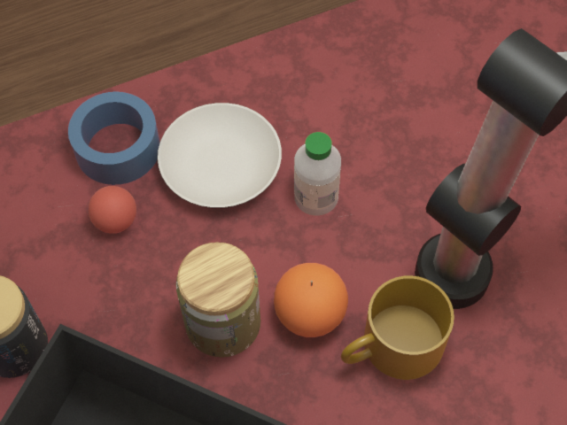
<question>Which is nearer to the camera, would you say: the surface at 193,326 or the bowl at pixel 219,155?</question>
<answer>The surface at 193,326.</answer>
<question>Please report the distance between the lens and the bottle at pixel 317,175.</question>
<answer>1.136 meters.</answer>
<question>how far is the bowl at pixel 219,155 from the mug at pixel 406,328 in real life</question>
<answer>0.322 meters.</answer>
<question>Work out which of the surface at 3,255 and the surface at 252,289 is closer to the camera.</question>
<answer>The surface at 252,289.</answer>
<question>If you stretched a string from the bottle at pixel 317,175 straight to the surface at 526,46, how long would it be?</question>
<answer>0.340 meters.</answer>
<question>What's the camera depth reading for the mug at pixel 406,328?</question>
<answer>1.135 meters.</answer>
<question>Depth estimate for the surface at 511,351, please.</question>
<answer>1.124 meters.</answer>
<question>From where this photo was taken, how far away is the surface at 482,4?</question>
<answer>1.372 meters.</answer>
